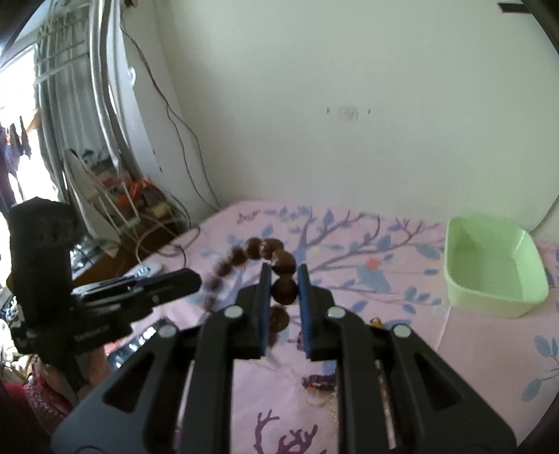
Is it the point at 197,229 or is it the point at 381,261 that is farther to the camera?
the point at 197,229

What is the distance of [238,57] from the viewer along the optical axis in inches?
15.22

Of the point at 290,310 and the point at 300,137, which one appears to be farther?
the point at 300,137

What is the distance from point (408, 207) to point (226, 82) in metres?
0.506

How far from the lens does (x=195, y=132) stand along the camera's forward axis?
25.46 inches

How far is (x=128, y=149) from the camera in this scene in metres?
0.808

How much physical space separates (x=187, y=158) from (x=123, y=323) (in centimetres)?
70.1

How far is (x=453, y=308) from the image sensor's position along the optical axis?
193 mm

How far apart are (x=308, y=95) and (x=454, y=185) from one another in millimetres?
307

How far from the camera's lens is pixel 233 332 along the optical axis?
6.7 cm

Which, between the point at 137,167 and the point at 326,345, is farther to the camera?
the point at 137,167

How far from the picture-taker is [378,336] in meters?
0.067

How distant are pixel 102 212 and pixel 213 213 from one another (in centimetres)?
43.5

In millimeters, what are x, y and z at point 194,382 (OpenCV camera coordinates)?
(-24, 44, 42)

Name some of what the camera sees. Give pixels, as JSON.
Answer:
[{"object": "small amber ring", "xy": [376, 320]}, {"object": "green plastic basin", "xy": [489, 265]}, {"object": "bed", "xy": [472, 346]}]

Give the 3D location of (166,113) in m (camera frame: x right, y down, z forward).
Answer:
(-0.395, -0.366, 0.590)

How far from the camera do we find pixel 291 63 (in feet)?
1.090

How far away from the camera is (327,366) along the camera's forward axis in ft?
0.637
